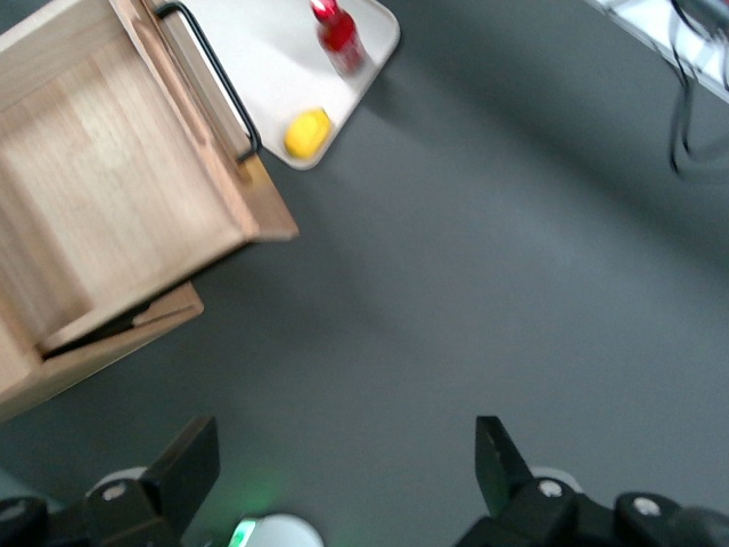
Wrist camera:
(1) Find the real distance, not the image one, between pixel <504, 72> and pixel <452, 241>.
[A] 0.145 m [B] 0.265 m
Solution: B
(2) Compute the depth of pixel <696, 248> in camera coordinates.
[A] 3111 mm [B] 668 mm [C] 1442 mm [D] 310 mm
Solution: B
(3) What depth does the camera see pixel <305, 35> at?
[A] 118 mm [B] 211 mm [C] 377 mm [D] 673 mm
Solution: D
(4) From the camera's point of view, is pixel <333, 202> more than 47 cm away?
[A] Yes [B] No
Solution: A
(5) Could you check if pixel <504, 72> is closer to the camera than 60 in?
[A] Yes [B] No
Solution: A
